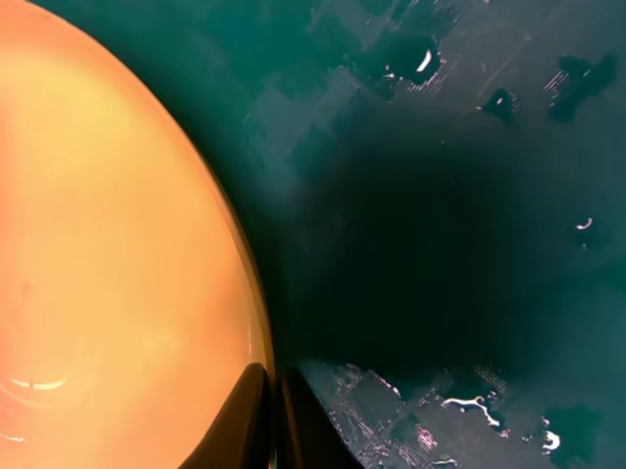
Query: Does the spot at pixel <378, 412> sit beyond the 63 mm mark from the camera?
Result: yes
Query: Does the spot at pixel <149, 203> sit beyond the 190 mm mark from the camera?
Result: no
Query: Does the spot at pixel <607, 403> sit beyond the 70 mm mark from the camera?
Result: yes
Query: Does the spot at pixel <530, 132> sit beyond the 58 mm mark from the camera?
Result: yes
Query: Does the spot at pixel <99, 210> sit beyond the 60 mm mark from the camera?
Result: yes
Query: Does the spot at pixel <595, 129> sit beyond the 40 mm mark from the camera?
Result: yes
